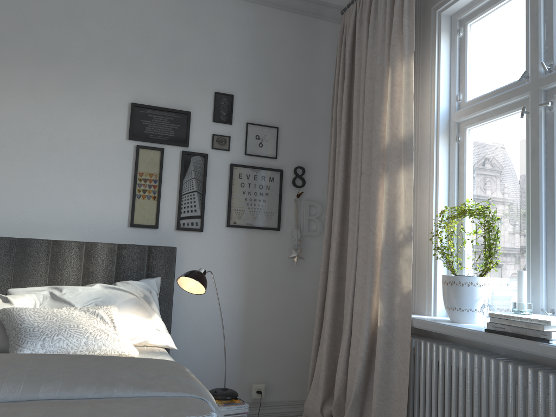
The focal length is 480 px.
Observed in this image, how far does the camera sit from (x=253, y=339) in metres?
3.12

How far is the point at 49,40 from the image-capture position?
2.83 m

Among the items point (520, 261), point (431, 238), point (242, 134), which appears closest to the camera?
point (520, 261)

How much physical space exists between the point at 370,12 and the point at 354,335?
1877mm

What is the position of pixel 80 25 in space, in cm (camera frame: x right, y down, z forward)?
(-119, -116, 290)

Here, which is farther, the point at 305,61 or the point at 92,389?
the point at 305,61

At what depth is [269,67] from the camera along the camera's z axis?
3305 mm

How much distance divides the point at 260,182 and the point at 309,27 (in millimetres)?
1191

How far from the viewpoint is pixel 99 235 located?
2842 millimetres

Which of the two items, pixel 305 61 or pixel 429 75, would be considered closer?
pixel 429 75

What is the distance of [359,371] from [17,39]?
2.64 meters

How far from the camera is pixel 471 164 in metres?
2.43

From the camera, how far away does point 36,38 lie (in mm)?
2805

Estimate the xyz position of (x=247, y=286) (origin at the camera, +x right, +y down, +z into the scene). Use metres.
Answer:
(-0.20, 0.45, 3.13)

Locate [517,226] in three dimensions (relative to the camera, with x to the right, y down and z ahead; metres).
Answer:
(1.06, 0.04, 2.13)

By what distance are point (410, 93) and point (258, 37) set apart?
4.45ft

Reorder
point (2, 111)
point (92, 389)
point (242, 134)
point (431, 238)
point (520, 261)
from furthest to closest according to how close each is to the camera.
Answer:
1. point (242, 134)
2. point (2, 111)
3. point (431, 238)
4. point (520, 261)
5. point (92, 389)

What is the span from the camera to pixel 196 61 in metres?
3.13

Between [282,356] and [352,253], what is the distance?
93cm

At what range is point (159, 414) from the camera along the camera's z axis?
133 centimetres

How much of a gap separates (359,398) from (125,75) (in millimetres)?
2302

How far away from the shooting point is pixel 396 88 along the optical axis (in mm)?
2480

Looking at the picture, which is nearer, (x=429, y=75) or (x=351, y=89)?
(x=429, y=75)
